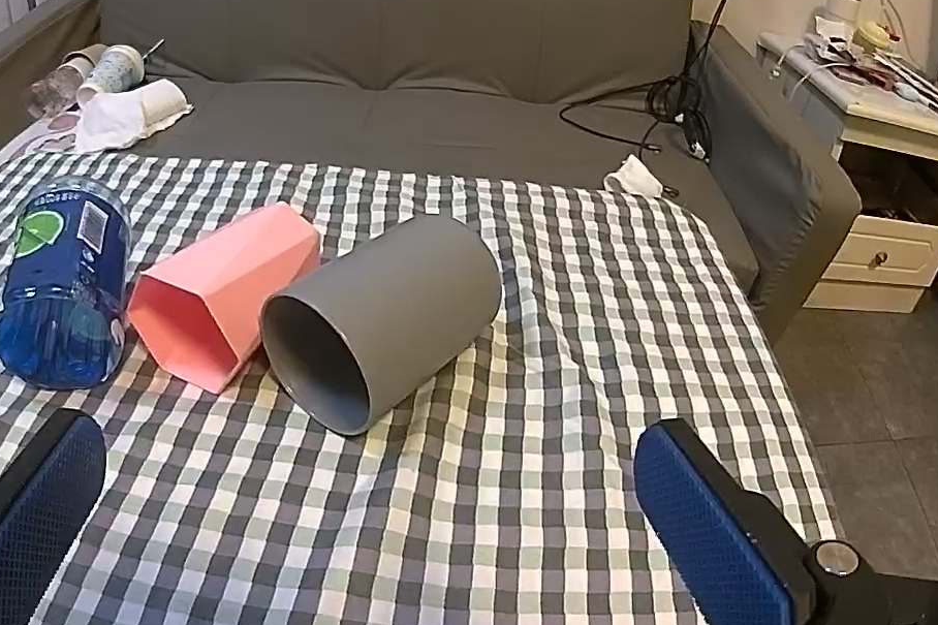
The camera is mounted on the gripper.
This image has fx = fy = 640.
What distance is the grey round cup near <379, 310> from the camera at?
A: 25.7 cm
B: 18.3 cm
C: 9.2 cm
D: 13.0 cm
A
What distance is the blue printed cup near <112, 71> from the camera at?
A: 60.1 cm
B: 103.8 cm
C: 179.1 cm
B
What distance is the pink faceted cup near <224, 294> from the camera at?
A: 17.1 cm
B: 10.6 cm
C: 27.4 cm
C
